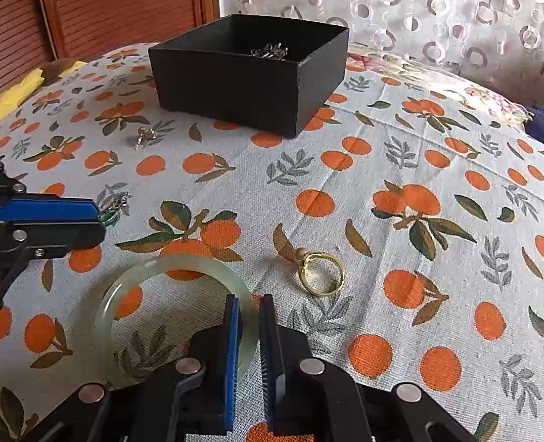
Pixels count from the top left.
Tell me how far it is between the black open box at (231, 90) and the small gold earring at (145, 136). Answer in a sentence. distance from the black open box at (231, 90) to the small gold earring at (145, 136) is roughly 7.3 cm
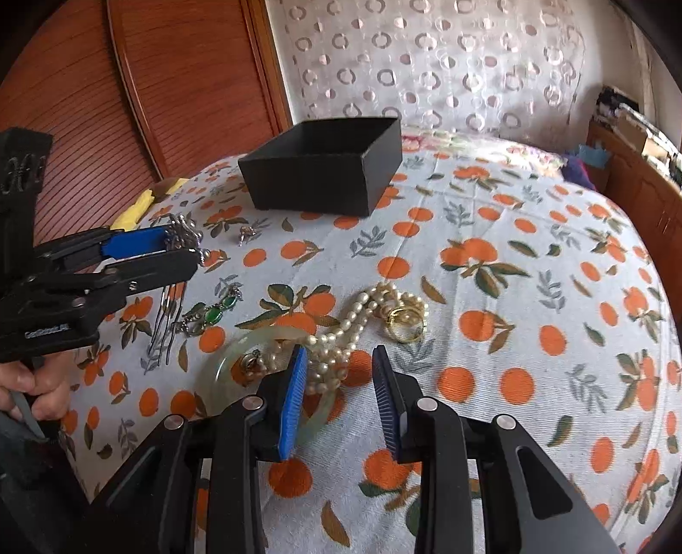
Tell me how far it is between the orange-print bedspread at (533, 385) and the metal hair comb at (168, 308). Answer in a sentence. distance from the orange-print bedspread at (533, 385) to the metal hair comb at (168, 308) is roughly 25.9 cm
